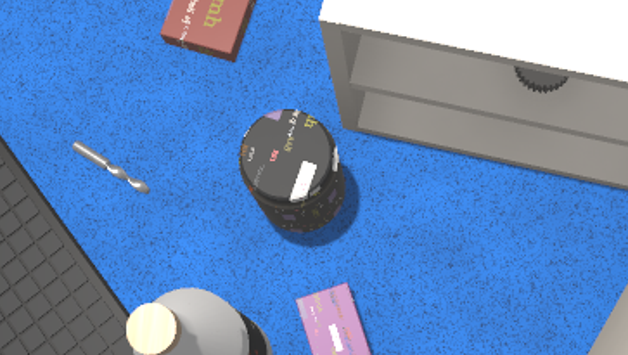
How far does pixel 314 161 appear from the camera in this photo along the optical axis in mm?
864

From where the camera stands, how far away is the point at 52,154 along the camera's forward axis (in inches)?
40.30

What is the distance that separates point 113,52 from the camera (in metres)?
1.040

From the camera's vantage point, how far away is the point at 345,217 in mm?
990

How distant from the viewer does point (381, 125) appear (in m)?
0.991

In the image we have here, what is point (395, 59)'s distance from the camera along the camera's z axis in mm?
865

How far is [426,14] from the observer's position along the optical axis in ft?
2.401
